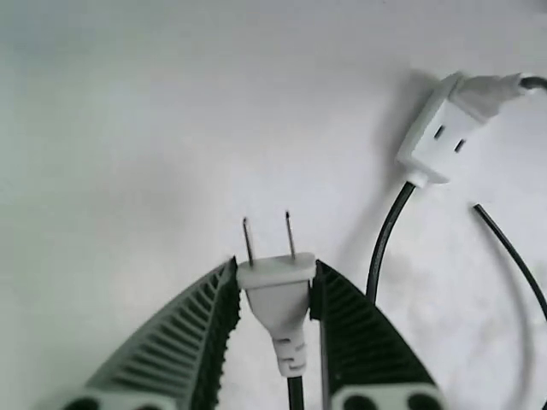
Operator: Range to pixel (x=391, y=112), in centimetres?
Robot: approx. 21.6 centimetres
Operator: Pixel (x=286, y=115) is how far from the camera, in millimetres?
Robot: approx. 217 millimetres
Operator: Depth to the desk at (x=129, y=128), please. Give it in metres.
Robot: approx. 0.218 metres
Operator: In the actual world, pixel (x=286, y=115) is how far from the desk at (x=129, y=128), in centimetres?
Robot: approx. 8.8 centimetres
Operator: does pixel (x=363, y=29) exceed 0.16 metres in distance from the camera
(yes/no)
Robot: yes
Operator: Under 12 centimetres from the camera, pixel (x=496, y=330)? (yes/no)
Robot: no
